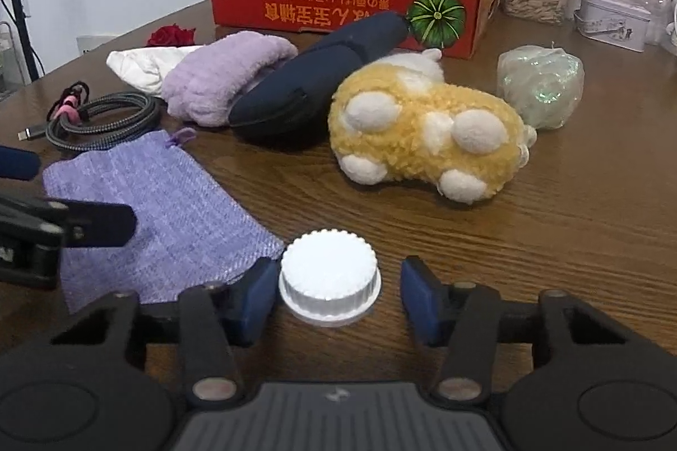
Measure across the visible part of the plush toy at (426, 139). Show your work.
True span ≈ 9.4 cm
Opposite edges: (348, 77), (494, 193)
Apparent span = √((494 − 348)² + (193 − 77)²) = 186 px
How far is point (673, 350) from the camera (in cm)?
12.5
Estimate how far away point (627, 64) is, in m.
0.419
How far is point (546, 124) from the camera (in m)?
0.260
